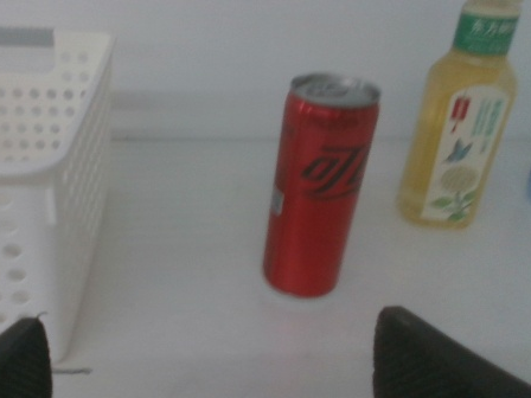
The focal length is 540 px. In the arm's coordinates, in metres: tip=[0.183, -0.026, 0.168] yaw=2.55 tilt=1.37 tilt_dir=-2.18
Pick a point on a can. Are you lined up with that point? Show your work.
Can: at (318, 185)
Going straight down, the gripper lands: below the image
Offset right in the image ≈ 0.077 m
Offset up in the image ≈ 0.205 m
Image right, in the arm's axes = (cos(yaw), sin(yaw)) = (cos(2.55), sin(2.55)) = (-0.830, 0.558)
Image up, in the arm's axes = (-sin(yaw), cos(yaw)) = (-0.558, -0.830)
Move = offset right * image right + offset up * image up = 0.077 * (-0.830, 0.558) + 0.205 * (-0.558, -0.830) = (-0.178, -0.127) m
New position = tip + move = (0.183, -0.026) + (-0.178, -0.127) = (0.005, -0.153) m
Distance to move = sqrt((-0.178)^2 + (-0.127)^2) = 0.219 m
Lined up (within 0.02 m)? 0.219 >= 0.02, so no
